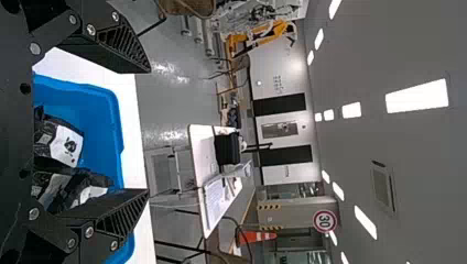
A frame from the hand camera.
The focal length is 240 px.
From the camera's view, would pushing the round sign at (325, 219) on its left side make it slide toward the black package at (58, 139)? no
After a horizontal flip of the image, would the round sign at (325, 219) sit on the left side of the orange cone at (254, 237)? yes
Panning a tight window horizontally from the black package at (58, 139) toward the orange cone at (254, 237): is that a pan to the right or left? right
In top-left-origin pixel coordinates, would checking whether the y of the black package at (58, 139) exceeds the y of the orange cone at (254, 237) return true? no
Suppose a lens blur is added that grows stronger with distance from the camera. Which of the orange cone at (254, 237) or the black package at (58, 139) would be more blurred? the orange cone
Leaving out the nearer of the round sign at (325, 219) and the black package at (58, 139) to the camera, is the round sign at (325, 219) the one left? yes
